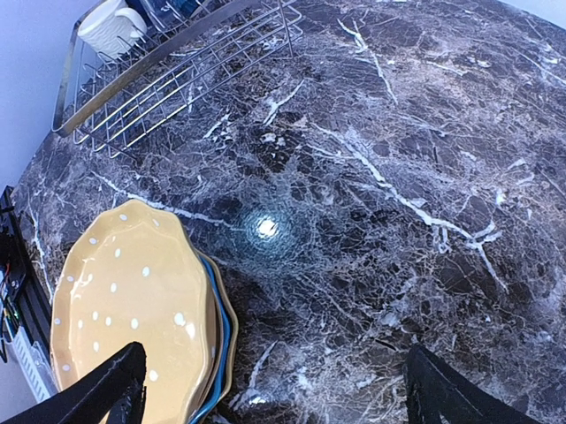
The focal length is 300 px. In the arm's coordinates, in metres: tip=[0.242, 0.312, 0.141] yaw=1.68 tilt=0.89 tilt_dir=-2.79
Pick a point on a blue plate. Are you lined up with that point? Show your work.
Blue plate: pixel (213, 397)
Where the gripper would land, going straight down: (327, 348)
Error right in the image ≈ -0.072 m
Error up in the image ≈ -0.035 m
Image right, in the arm's axes = (cos(yaw), sin(yaw)) = (cos(1.68), sin(1.68)) = (-0.109, 0.994)
Image up, in the arm's axes = (-sin(yaw), cos(yaw)) = (-0.994, -0.109)
Move = error right * image right + error up * image up = -0.072 * (-0.109, 0.994) + (-0.035) * (-0.994, -0.109) = (0.043, -0.068) m
New position = tip + move = (0.242, 0.312) + (0.043, -0.068) = (0.285, 0.244) m
Length of the move = sqrt(0.043^2 + (-0.068)^2) = 0.080 m
Lined up (within 0.02 m)? 0.080 >= 0.02, so no
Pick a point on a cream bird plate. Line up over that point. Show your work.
Cream bird plate: pixel (134, 284)
Where the gripper would land, going straight down: (327, 348)
Error right in the image ≈ -0.135 m
Error up in the image ≈ 0.044 m
Image right, in the arm's axes = (cos(yaw), sin(yaw)) = (cos(1.68), sin(1.68)) = (-0.109, 0.994)
Image up, in the arm's axes = (-sin(yaw), cos(yaw)) = (-0.994, -0.109)
Move = error right * image right + error up * image up = -0.135 * (-0.109, 0.994) + 0.044 * (-0.994, -0.109) = (-0.029, -0.139) m
New position = tip + move = (0.242, 0.312) + (-0.029, -0.139) = (0.213, 0.173) m
Length of the move = sqrt((-0.029)^2 + (-0.139)^2) = 0.142 m
Already lined up (within 0.02 m)? 0.142 >= 0.02, so no
